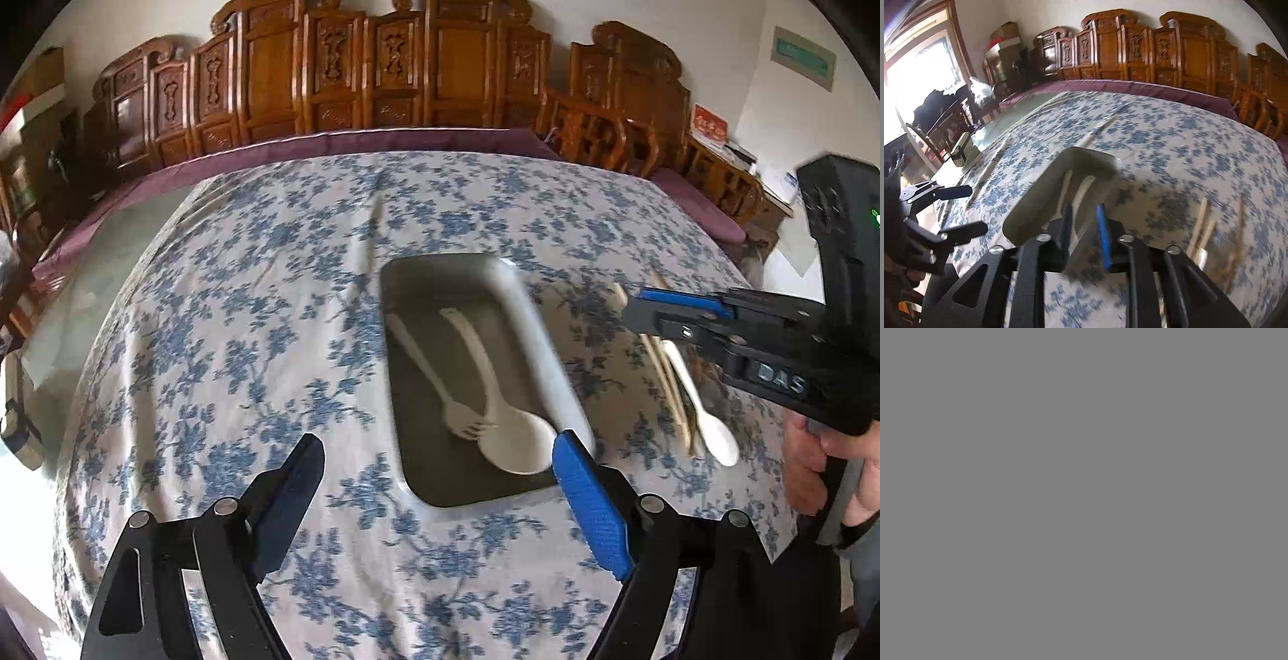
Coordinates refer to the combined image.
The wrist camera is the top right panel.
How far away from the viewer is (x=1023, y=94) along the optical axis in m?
1.289

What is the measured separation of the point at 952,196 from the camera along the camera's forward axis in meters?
0.157

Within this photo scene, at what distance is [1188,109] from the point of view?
0.430 m

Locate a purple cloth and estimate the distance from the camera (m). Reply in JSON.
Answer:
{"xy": [1136, 87], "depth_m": 0.902}

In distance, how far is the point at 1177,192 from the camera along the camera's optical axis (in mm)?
244

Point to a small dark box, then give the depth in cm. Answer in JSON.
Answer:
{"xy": [962, 149], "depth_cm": 46.8}

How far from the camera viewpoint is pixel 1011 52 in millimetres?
1306

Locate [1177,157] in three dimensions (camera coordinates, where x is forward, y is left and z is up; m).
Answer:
(0.298, -0.203, 0.029)

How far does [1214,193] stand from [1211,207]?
1.30 inches

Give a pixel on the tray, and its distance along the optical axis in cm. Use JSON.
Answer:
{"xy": [1056, 193], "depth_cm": 29.3}

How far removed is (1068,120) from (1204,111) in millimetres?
491

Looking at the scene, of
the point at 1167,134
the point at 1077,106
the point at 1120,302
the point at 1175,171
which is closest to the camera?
the point at 1120,302

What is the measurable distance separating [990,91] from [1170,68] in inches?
72.26

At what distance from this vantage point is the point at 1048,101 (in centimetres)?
66.9

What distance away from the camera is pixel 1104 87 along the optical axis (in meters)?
0.994

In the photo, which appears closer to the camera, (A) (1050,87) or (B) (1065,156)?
(B) (1065,156)

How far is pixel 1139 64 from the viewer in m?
0.939

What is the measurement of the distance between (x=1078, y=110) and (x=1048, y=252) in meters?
0.532

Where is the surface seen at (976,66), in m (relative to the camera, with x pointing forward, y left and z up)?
(1.290, 1.390, 1.328)

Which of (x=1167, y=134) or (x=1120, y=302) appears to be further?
(x=1167, y=134)
